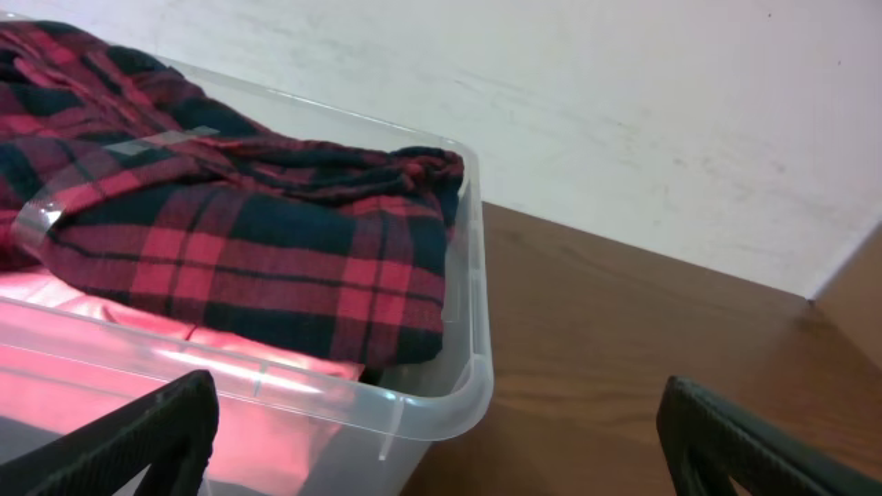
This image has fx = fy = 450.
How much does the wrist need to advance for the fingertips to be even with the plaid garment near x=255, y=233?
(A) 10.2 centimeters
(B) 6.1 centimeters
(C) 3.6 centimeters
(A)
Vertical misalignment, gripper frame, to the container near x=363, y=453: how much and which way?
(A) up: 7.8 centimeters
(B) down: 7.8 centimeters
(B)
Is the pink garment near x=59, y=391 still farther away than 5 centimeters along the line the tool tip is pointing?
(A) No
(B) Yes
(B)
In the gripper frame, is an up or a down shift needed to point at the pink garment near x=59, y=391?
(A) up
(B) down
(B)
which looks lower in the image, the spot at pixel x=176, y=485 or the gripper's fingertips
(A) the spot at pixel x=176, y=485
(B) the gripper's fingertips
(A)
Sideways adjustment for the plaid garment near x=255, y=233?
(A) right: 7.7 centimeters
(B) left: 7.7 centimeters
(B)
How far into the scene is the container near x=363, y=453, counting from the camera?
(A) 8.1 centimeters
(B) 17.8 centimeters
(B)
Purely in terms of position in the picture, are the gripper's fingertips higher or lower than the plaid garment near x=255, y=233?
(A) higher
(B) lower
(B)
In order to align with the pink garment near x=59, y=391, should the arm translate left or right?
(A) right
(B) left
(B)
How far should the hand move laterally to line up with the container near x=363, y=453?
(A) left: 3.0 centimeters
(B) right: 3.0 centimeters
(A)
